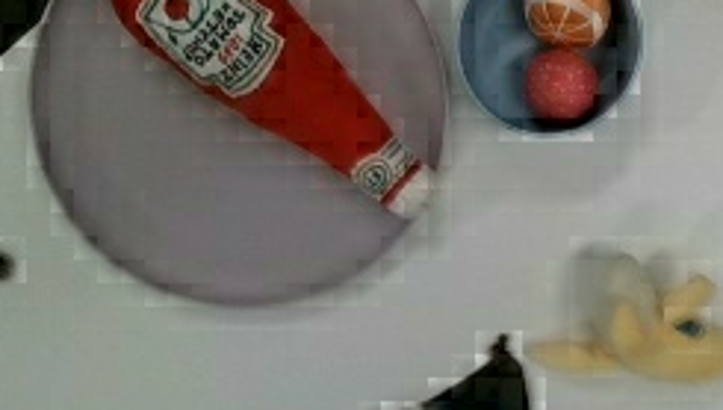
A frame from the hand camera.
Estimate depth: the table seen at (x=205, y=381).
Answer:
Close to 0.597 meters.
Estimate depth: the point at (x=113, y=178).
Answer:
Close to 0.600 meters.
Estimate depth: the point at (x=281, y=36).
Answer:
Close to 0.545 meters.
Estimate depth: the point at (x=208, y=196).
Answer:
Close to 0.595 meters.
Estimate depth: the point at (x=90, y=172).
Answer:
Close to 0.598 meters.
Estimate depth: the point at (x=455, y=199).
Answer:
Close to 0.582 meters.
